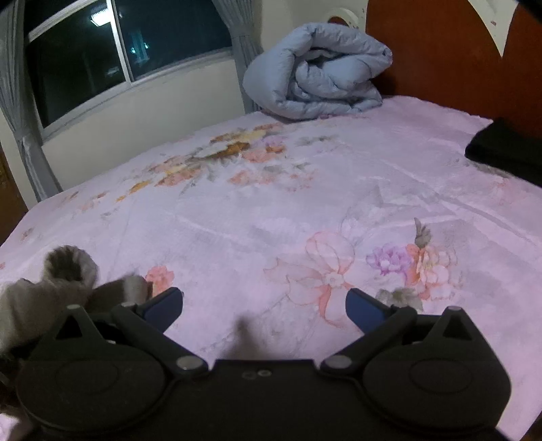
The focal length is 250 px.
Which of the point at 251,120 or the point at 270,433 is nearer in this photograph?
the point at 270,433

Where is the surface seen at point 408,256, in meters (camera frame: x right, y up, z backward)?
(0.147, -0.026, -0.230)

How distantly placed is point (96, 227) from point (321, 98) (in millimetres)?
795

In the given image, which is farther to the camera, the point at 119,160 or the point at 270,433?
the point at 119,160

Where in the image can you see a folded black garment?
[508,149]

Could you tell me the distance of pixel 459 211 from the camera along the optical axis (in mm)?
266

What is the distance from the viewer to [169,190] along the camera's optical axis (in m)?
0.530

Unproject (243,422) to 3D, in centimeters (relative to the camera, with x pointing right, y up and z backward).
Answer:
(-0.4, -3.7, -3.8)

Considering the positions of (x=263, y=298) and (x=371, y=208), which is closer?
(x=263, y=298)

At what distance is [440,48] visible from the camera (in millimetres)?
503

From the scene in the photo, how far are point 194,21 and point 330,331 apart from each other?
2024 mm

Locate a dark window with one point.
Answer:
(102, 61)

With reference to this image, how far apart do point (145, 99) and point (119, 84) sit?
0.260 metres

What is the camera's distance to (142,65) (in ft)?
4.436

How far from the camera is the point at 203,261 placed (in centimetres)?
29.8

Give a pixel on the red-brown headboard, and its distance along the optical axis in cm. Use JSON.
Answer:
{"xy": [440, 51], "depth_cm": 51.0}

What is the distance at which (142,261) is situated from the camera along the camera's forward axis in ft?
1.072

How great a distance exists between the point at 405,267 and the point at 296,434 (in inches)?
8.96

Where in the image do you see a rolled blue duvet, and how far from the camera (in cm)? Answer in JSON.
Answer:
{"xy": [318, 71], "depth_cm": 71.7}

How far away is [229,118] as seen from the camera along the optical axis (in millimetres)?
1671

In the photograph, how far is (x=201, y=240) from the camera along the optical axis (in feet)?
1.102
